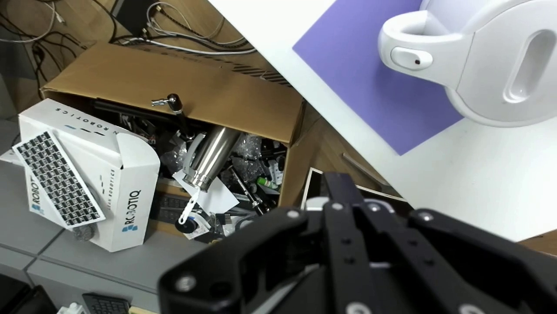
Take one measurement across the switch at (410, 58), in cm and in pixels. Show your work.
True size ≈ 3.7 cm
Endpoints: (391, 56), (431, 62)
Apparent size = sqrt((431 - 391)^2 + (62 - 56)^2) = 40 px
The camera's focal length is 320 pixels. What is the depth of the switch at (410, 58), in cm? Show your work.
Depth = focal length * true size / apparent size = 320 * 3.7 / 40 = 29.6 cm
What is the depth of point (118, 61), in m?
1.052
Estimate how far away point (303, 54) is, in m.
0.479
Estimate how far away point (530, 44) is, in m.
0.257
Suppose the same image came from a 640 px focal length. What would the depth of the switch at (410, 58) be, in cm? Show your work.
Depth = focal length * true size / apparent size = 640 * 3.7 / 40 = 59.2 cm
